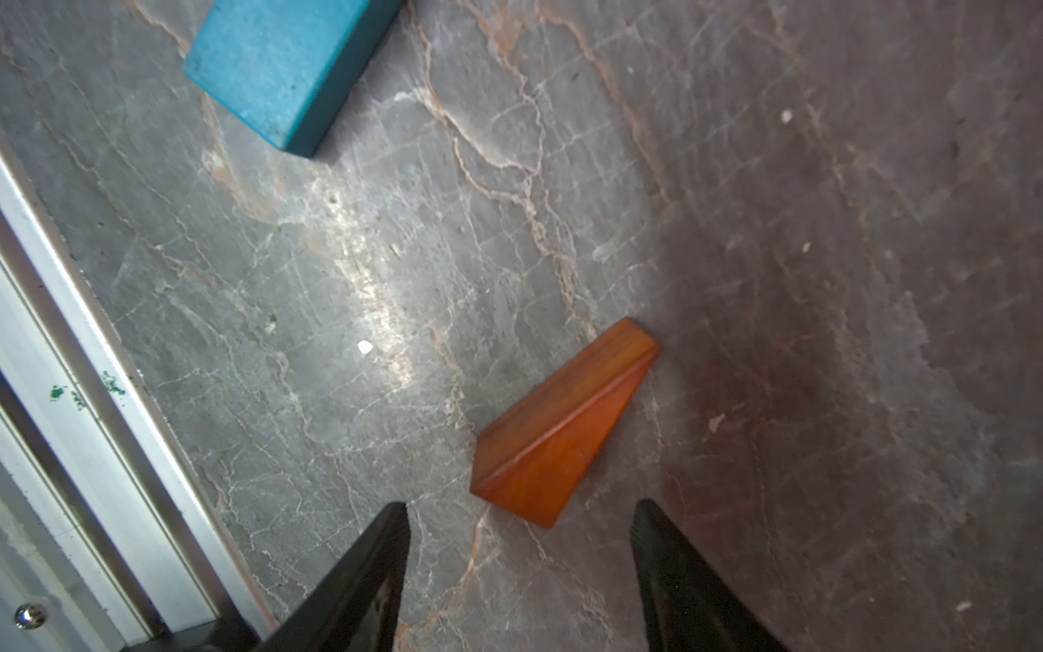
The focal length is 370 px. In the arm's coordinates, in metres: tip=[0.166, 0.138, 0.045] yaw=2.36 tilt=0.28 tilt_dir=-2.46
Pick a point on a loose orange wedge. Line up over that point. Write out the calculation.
Loose orange wedge: at (564, 430)
Where the gripper would land: (516, 506)
Gap right in the picture ≈ 0.012 m
Gap up in the picture ≈ 0.022 m
Picture right, in the arm's axes = (cos(yaw), sin(yaw)) = (cos(2.36), sin(2.36)) = (-0.710, 0.704)
Picture up, in the arm's axes = (-sin(yaw), cos(yaw)) = (-0.704, -0.710)
Move = gap right × picture right + gap up × picture up = 0.012 × (-0.710, 0.704) + 0.022 × (-0.704, -0.710) = (-0.024, -0.007) m
Goal = tip + move = (0.166, 0.138) + (-0.024, -0.007) = (0.142, 0.131) m
Distance to move = √((-0.024)² + (-0.007)²) = 0.025 m
Lined up already (within 0.02 m)? 0.025 ≥ 0.02, so no
